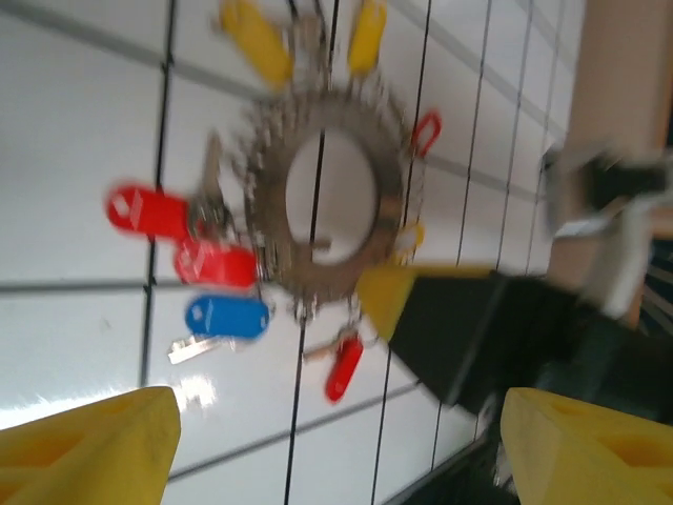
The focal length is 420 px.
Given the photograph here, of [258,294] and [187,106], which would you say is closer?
[187,106]

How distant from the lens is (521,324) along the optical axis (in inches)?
6.61

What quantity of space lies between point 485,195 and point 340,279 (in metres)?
0.229

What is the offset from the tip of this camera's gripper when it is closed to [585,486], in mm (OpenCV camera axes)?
(38, 2, -29)

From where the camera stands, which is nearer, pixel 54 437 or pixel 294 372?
pixel 54 437

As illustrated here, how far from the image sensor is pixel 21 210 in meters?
0.153

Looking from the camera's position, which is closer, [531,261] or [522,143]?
[522,143]

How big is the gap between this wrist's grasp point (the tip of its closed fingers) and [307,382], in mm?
189

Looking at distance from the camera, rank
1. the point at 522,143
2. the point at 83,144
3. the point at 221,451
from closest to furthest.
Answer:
the point at 83,144
the point at 221,451
the point at 522,143

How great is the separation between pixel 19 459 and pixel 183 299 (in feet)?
0.457

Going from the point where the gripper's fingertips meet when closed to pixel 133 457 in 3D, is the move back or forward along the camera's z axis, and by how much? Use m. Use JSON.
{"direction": "back", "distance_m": 0.018}

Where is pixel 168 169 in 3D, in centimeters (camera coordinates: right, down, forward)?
(-7.7, -3.9, 19.2)

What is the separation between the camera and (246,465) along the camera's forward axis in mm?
246

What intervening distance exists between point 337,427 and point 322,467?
1.14 inches

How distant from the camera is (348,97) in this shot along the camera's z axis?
10.65 inches

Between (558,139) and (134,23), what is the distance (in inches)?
22.79

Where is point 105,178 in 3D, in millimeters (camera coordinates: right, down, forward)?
(-96, -32, 173)

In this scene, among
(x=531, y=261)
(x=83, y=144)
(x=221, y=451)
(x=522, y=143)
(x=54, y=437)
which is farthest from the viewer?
(x=531, y=261)

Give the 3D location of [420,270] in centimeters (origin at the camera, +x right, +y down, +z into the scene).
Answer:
(3.8, 0.7, 18.3)

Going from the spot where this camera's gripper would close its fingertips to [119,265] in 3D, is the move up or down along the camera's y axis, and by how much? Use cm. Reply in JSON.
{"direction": "up", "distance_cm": 2.9}

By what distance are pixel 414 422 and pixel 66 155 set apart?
1.137ft

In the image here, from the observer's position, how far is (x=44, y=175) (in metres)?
0.157

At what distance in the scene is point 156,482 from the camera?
8.5 centimetres

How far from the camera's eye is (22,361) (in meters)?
0.159

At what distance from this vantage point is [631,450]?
0.238 ft

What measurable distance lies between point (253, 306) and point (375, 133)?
151mm

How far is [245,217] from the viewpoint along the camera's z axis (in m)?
0.224
